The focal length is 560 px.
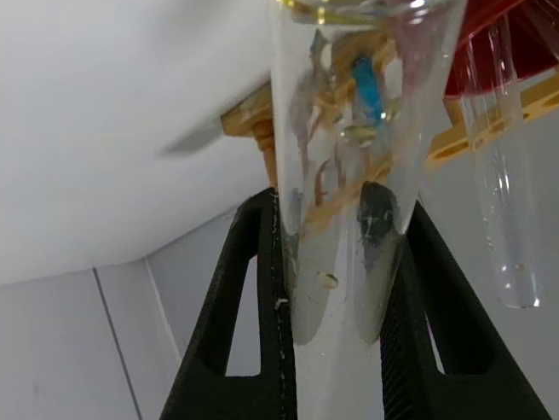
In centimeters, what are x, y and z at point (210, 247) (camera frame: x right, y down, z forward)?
(-8.8, 4.7, 70.1)

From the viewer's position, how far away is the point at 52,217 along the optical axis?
0.454 m

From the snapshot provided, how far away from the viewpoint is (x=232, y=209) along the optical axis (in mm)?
676

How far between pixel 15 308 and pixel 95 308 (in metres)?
0.099

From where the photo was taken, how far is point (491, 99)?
0.182 meters

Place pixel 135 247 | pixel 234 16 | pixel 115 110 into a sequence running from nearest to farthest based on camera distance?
pixel 234 16 < pixel 115 110 < pixel 135 247

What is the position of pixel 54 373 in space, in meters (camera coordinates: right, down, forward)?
(-0.257, 0.186, 0.626)

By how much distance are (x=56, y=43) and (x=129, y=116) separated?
9.5cm

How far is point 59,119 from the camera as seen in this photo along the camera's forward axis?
0.299m

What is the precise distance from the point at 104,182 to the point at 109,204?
0.199 feet

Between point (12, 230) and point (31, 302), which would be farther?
point (31, 302)

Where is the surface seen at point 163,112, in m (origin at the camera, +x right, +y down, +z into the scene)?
(-0.070, -0.058, 0.336)

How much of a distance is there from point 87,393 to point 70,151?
0.403 meters

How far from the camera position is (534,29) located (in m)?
0.180

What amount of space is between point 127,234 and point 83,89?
0.346 m

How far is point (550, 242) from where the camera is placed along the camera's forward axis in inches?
18.15

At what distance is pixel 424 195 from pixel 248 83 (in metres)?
0.248

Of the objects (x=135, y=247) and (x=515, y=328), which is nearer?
(x=515, y=328)

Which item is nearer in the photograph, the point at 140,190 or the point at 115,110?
the point at 115,110

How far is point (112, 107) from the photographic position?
30.8cm

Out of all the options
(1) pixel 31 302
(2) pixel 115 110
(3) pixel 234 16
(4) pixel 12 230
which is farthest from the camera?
(1) pixel 31 302

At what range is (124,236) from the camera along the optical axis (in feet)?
2.010

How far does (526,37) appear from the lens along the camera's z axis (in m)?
0.184
